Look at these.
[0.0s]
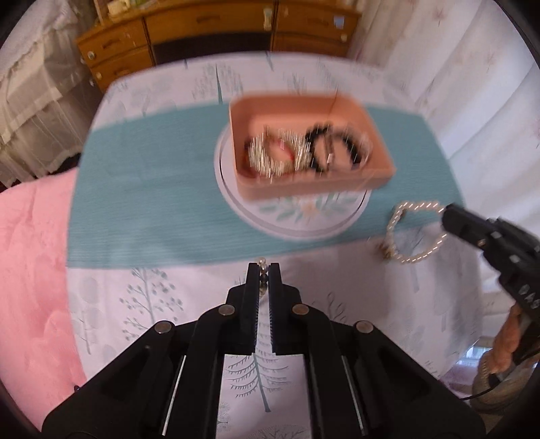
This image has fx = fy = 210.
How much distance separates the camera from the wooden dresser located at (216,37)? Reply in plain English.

0.586m.

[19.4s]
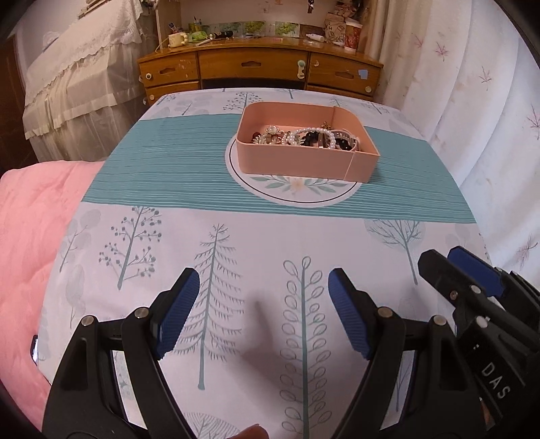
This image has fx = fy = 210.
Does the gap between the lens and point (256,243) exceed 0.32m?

No

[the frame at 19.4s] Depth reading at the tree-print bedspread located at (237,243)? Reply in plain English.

0.203m or so.

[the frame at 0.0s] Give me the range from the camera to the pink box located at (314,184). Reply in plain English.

That's 0.204m.

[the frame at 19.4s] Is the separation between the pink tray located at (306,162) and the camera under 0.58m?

Yes

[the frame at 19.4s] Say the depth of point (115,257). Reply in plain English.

Estimated at 0.185m.

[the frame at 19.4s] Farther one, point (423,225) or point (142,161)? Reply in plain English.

Point (142,161) is farther.

